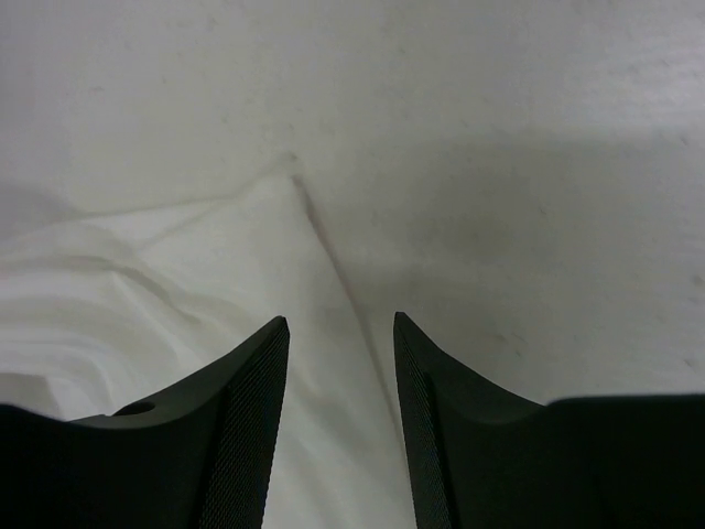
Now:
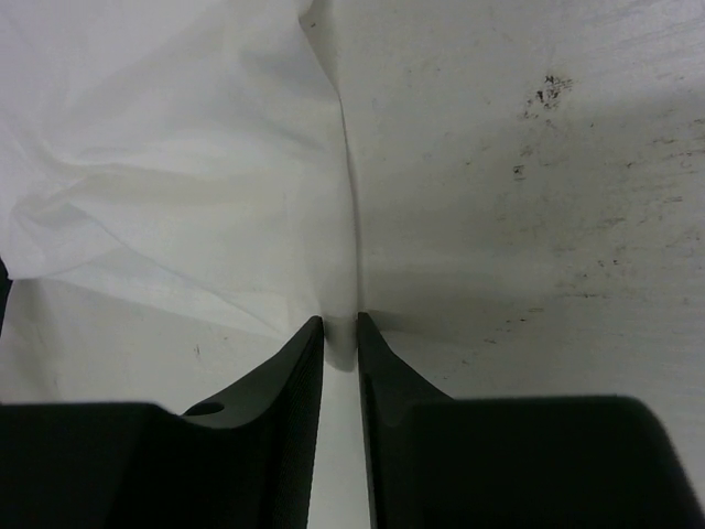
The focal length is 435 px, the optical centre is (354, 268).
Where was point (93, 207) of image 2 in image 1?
hidden
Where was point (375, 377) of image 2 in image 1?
on the gripper
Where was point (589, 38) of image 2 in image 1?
out of view
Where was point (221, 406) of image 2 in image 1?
on the gripper
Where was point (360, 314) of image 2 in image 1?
on the gripper
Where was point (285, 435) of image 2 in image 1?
on the gripper
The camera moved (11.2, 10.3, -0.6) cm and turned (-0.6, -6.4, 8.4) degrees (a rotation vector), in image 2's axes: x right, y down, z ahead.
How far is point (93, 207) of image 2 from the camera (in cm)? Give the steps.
In image 1: hidden, so can't triangulate
Depth by eye ~ 23.1 cm
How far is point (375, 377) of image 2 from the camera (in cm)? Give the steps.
In image 1: it moves with the camera, so can't triangulate
Depth by eye ~ 9.1 cm
